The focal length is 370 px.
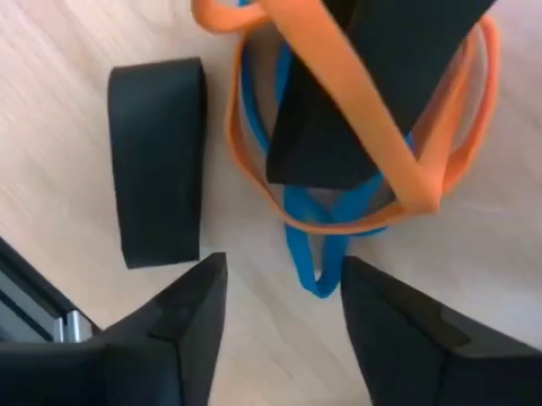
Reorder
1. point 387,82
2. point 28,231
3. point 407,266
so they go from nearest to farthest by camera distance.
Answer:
point 387,82
point 407,266
point 28,231

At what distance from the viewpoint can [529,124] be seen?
0.08 meters

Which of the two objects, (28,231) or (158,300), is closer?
(158,300)

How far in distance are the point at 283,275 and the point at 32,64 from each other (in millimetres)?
96

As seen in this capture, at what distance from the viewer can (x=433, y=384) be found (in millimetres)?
63

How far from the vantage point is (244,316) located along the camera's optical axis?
0.13 metres

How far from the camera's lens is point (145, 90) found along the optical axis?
0.08m

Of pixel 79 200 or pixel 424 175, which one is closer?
pixel 424 175

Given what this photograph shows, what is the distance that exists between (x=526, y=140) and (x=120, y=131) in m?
0.09

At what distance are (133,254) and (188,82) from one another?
47 millimetres

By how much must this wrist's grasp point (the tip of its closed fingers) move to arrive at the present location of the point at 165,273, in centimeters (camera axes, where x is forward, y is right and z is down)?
(2.0, -4.3, 0.6)

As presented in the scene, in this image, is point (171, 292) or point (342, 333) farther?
point (342, 333)

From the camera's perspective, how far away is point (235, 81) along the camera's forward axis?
0.283 feet

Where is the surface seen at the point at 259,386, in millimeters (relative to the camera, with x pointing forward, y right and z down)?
(153, -5, 78)

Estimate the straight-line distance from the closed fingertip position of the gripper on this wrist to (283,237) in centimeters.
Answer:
0.9

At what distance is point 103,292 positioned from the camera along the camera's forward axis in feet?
0.47

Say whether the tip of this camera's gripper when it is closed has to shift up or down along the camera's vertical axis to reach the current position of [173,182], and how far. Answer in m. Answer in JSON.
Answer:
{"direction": "up", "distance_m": 0.025}

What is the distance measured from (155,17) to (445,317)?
90mm

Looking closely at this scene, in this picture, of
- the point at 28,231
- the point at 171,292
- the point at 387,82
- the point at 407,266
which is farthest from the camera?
the point at 28,231

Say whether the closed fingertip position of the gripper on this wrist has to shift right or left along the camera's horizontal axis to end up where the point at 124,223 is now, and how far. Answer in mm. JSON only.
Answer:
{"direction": "left", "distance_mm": 42}

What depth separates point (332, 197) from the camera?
0.10m

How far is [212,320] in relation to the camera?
82 mm

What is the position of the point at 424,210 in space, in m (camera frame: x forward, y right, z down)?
(0.066, 0.027, 0.001)

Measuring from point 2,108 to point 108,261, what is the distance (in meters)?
0.06

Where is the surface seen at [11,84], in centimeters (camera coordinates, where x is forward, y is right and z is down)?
(10.2, -7.5, -3.5)

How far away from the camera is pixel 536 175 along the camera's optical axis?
0.09 m

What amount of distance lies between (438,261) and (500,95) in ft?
0.15
